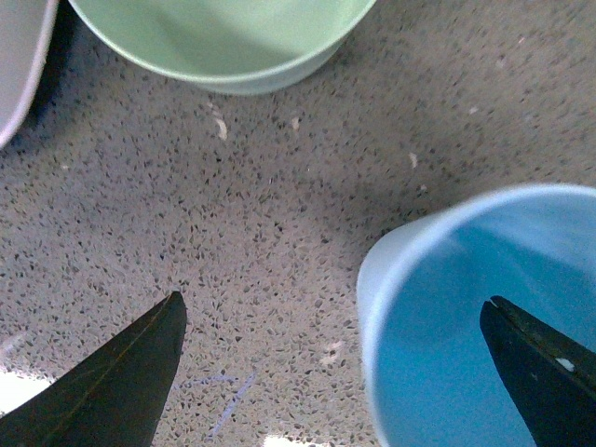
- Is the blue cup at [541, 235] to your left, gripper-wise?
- Nope
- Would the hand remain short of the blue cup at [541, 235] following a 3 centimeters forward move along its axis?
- Nope
